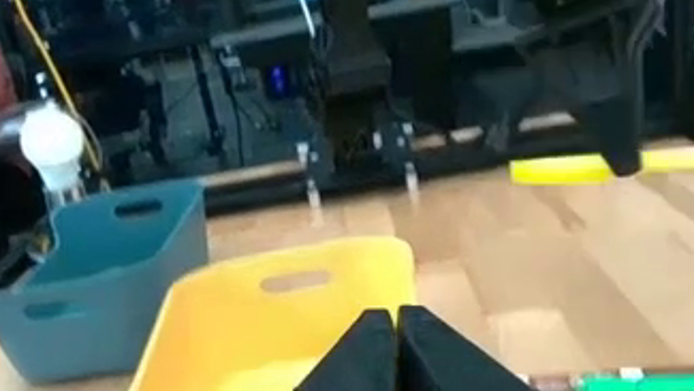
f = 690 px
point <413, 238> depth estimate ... 62.7 centimeters
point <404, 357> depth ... 8.7 centimeters
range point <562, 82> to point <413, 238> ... 31.9 centimeters
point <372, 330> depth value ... 9.2 centimeters
